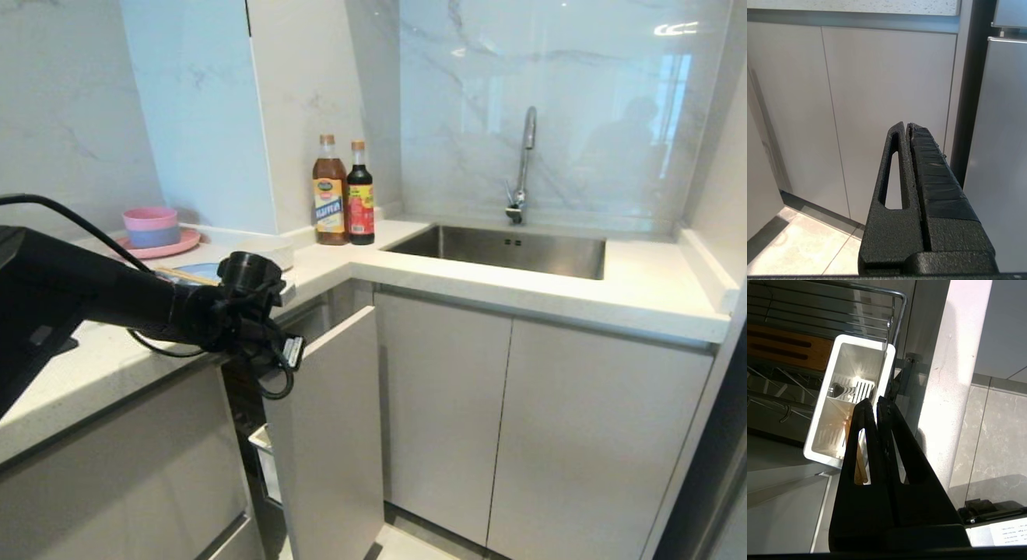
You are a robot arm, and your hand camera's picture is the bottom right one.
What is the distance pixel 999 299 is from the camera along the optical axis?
45.5 cm

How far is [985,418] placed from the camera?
2.772ft

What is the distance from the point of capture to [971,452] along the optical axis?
2.768ft

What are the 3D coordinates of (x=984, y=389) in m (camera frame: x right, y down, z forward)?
(0.305, -0.096, 0.842)

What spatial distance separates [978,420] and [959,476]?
189 millimetres

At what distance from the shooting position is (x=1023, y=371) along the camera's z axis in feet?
2.364

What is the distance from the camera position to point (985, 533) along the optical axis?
23.54 inches

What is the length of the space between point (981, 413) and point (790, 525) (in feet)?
2.296

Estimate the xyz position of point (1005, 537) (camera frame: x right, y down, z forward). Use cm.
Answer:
(26.2, 26.5, 59.4)

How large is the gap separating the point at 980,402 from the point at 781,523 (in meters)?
0.723

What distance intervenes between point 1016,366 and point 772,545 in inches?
27.40

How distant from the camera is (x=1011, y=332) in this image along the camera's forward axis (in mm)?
549

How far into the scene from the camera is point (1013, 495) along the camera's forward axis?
0.843 m

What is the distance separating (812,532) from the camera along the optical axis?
16.06 inches

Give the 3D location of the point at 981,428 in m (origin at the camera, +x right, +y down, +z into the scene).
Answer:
(0.294, 0.029, 0.843)

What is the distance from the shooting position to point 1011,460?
84.3cm

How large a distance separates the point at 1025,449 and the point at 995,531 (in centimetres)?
34.8
